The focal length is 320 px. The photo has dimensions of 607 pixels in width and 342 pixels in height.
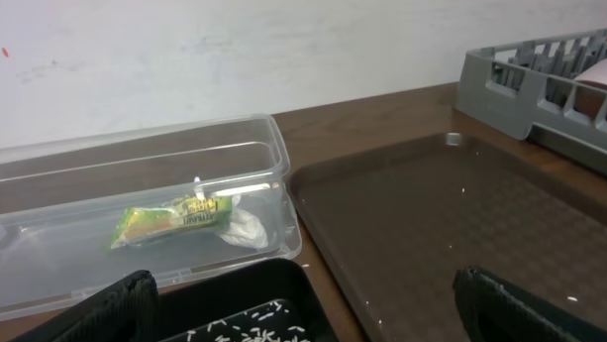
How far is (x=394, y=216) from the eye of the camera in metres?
0.354

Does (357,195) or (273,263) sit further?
(357,195)

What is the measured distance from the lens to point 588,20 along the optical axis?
763 millimetres

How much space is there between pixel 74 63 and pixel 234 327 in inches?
18.48

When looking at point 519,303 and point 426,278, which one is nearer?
point 519,303

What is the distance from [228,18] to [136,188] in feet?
1.031

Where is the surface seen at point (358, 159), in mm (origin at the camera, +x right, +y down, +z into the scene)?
(77, -16, 447)

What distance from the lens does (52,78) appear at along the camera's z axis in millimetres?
484

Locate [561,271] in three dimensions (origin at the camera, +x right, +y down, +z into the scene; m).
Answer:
(0.229, 0.089, 0.282)

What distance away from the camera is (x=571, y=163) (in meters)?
0.425

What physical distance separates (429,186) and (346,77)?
322 millimetres

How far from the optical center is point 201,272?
300 mm

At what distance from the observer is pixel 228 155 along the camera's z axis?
37.9 centimetres

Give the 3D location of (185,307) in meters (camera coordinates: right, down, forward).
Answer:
(-0.091, 0.105, 0.247)

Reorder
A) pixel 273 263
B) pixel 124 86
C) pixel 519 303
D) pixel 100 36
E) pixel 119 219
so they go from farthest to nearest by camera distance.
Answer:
pixel 124 86 > pixel 100 36 > pixel 119 219 > pixel 273 263 > pixel 519 303

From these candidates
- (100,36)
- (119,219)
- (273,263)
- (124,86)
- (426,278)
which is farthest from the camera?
(124,86)

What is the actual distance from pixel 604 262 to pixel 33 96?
2.427 feet

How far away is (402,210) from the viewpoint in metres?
0.361

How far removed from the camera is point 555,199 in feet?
1.190

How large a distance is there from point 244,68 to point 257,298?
0.420m

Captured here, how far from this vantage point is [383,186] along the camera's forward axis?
1.316ft

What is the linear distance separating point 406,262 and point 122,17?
1.684 feet

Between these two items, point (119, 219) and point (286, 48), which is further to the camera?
point (286, 48)
